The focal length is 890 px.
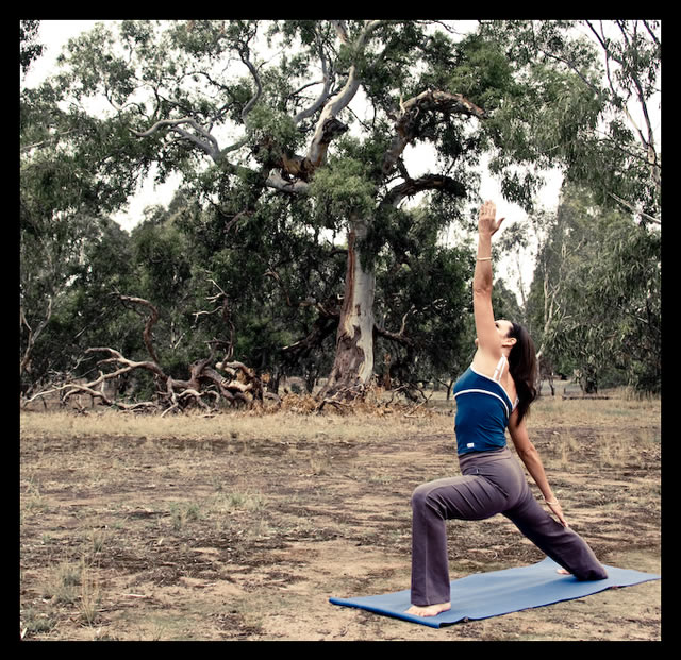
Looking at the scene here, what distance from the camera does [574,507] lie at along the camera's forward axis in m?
9.23

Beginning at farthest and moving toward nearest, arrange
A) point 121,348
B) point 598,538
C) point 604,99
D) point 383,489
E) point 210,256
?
point 121,348, point 210,256, point 604,99, point 383,489, point 598,538

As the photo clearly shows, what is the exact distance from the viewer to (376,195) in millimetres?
25609

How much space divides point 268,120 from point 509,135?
6.81m

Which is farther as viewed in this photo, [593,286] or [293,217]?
[293,217]

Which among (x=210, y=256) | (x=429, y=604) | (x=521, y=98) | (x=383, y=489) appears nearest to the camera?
(x=429, y=604)

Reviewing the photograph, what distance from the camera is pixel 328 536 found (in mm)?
7641

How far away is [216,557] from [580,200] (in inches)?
1614

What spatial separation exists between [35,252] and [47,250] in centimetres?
99

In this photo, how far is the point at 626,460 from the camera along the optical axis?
13.9 m

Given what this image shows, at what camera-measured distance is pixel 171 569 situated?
6320 millimetres

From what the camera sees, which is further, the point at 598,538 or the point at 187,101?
the point at 187,101

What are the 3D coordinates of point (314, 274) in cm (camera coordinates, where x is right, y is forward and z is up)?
(-91, 3097, 193)

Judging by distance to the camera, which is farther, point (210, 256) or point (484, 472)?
point (210, 256)

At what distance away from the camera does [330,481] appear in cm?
1119

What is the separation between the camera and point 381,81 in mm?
25516

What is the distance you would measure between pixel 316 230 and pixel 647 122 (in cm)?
1205

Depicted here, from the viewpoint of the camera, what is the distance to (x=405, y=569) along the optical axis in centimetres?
638

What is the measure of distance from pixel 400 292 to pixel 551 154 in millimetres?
10294

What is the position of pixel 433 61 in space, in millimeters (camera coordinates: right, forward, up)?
(2730, 25984, 7893)

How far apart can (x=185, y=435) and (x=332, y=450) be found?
4.00m

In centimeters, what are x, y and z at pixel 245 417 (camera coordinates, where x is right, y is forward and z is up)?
(-237, 2208, -217)

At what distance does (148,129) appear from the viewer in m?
27.8
